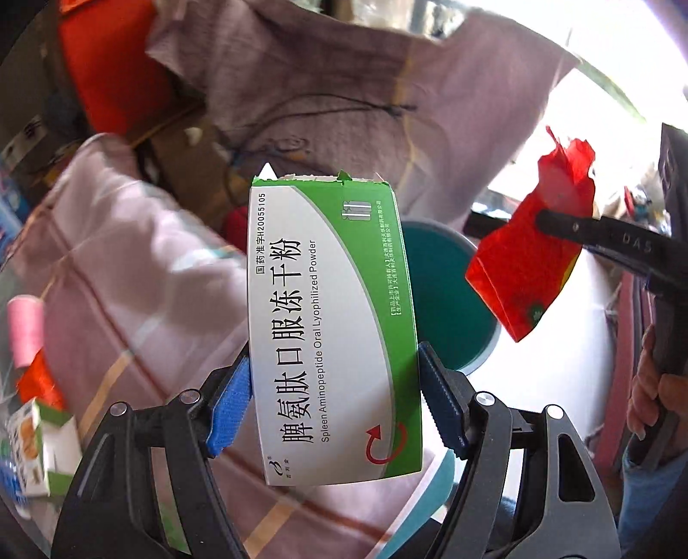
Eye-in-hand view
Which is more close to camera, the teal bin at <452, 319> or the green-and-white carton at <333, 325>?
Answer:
the green-and-white carton
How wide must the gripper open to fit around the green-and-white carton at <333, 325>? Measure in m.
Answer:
0.070 metres
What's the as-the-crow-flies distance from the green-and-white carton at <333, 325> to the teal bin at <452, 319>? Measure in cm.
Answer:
37.3 centimetres
